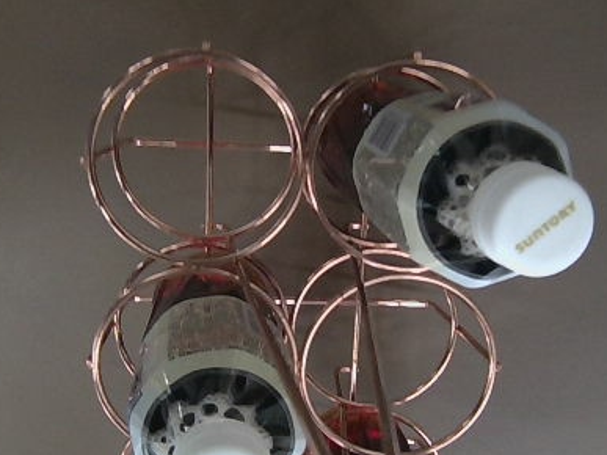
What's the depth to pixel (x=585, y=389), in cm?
Approximately 43.5 centimeters.

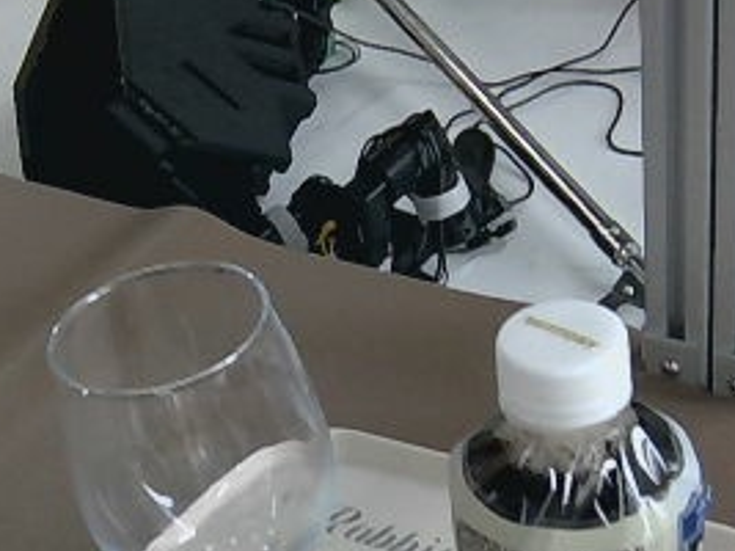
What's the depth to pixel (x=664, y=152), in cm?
Approximately 53.8 centimeters.

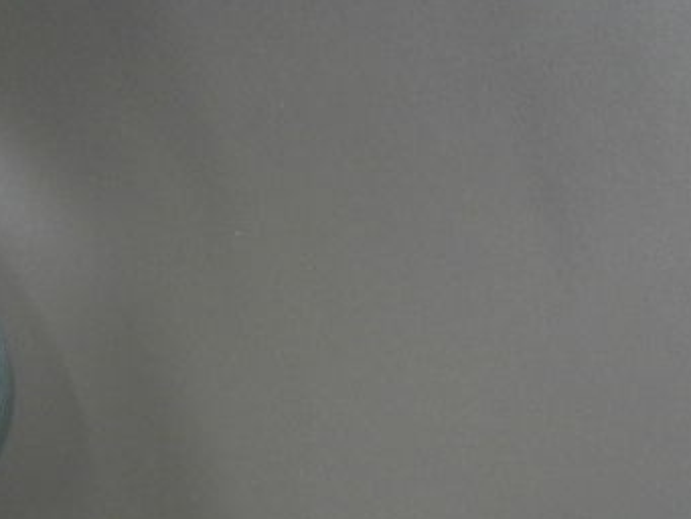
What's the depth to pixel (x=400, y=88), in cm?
Approximately 27.1 centimeters.

